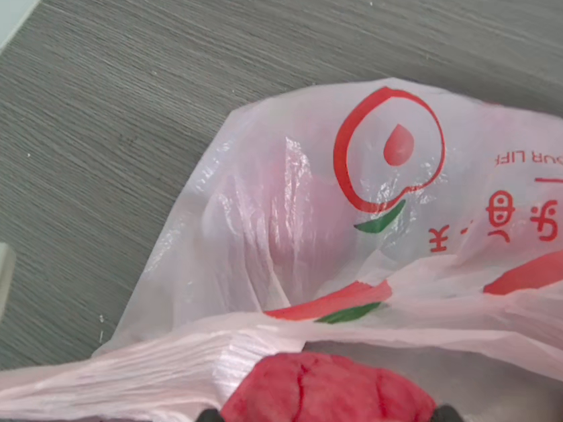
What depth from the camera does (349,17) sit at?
359 mm

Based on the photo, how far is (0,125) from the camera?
40.7 cm

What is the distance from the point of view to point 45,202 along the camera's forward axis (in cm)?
37.5

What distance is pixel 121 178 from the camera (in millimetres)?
366

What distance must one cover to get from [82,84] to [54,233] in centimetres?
12.1

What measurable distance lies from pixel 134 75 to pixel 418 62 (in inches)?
9.29

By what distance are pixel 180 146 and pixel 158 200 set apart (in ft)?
0.140

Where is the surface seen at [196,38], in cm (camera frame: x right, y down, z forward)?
(-7.1, -13.9, 38.7)

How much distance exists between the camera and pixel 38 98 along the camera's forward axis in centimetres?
40.6

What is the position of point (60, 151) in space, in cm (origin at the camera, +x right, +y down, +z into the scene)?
(-17.5, -4.7, 38.6)

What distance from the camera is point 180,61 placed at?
0.384 meters

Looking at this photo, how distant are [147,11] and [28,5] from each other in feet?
0.487

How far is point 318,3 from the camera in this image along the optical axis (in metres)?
0.370

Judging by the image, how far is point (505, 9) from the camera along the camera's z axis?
0.331m

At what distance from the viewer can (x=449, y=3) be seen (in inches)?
13.49

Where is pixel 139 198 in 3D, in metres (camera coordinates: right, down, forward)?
(-0.105, -0.011, 0.358)
